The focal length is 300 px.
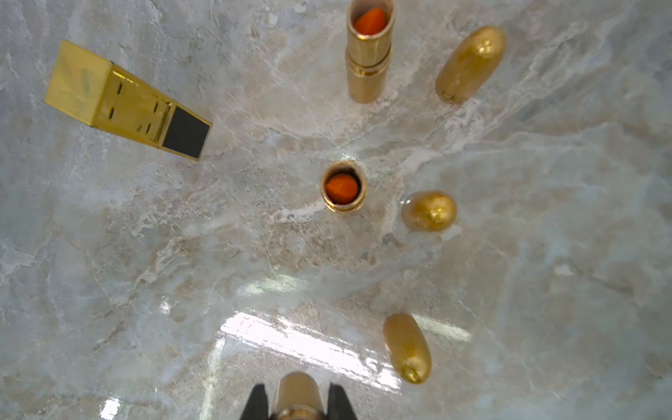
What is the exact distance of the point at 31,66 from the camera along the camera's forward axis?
0.592 ft

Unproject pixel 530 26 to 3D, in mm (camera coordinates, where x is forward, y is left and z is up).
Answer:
(163, -93, 82)

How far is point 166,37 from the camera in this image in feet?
0.573

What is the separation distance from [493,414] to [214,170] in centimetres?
19.8

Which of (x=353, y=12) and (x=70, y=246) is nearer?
(x=353, y=12)

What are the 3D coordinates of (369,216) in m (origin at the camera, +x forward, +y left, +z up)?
(0.166, -0.017, -0.004)

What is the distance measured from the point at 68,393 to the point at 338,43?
0.271 metres

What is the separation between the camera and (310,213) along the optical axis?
168 mm

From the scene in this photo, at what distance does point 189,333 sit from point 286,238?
83 millimetres

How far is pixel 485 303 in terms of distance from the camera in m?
0.162

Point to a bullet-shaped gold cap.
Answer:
(407, 349)

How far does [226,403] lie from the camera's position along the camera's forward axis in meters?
0.170

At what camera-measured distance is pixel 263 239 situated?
6.67 inches

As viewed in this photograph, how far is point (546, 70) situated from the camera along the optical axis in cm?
16.2

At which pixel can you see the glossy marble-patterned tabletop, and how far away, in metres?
[79, 263], 0.177 metres

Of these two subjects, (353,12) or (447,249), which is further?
(447,249)

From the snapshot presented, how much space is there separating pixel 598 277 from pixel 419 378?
4.07 inches

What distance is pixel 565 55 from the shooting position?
162 millimetres
